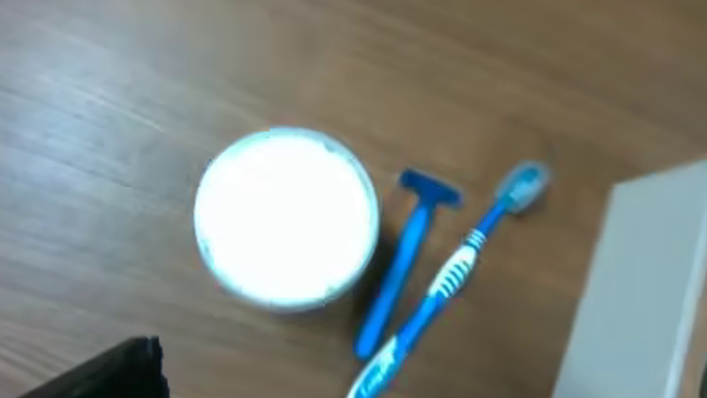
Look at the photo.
[request] If you removed whichever of the razor at pixel (x=400, y=262) or the jar at pixel (x=286, y=217) is further right in the image, which would remain?
(a) the razor
(b) the jar
[reply] (b)
[request] Would a person facing the camera see the jar at pixel (x=286, y=217) to the right of the razor at pixel (x=400, y=262)?
(a) no
(b) yes
[reply] (b)
